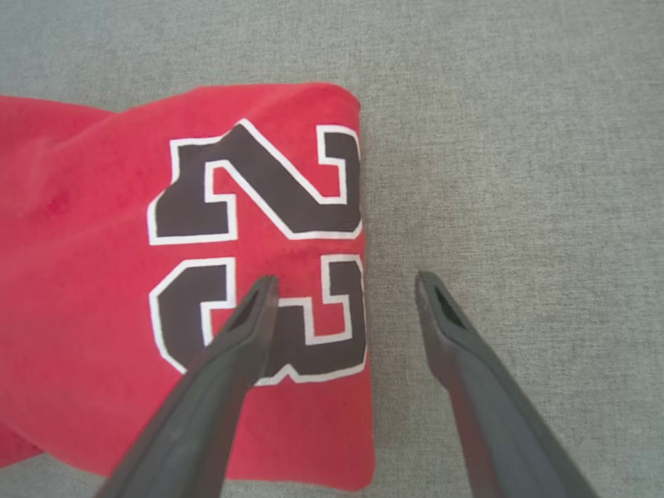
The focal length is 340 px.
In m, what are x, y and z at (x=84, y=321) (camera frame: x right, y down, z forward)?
(-0.094, 0.028, 0.133)

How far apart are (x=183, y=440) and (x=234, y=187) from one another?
86 mm

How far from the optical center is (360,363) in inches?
4.87

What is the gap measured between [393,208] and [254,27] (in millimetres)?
129

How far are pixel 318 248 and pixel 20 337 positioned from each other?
0.125 meters

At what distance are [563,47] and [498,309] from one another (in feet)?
0.410

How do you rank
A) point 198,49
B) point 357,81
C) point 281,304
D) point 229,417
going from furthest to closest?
point 198,49 → point 357,81 → point 281,304 → point 229,417

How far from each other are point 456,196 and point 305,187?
2.69 inches

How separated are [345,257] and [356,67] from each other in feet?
0.345

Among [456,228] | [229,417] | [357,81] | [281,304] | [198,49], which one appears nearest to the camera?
[229,417]

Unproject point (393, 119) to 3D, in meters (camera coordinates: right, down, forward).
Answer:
(0.029, -0.060, 0.161)

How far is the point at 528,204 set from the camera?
0.140 metres

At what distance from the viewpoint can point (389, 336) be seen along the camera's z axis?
0.143m

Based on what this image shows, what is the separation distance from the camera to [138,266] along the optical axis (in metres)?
0.130

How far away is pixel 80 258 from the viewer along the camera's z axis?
138 millimetres

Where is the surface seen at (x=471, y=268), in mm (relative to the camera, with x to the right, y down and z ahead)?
(59, 8, 140)

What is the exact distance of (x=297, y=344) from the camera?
115mm

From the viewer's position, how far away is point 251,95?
0.140 metres

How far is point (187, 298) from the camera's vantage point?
124 millimetres

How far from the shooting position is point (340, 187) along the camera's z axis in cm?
12.2

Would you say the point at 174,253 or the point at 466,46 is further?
the point at 466,46

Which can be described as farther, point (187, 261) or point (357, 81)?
point (357, 81)

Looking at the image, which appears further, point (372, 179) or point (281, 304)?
point (372, 179)
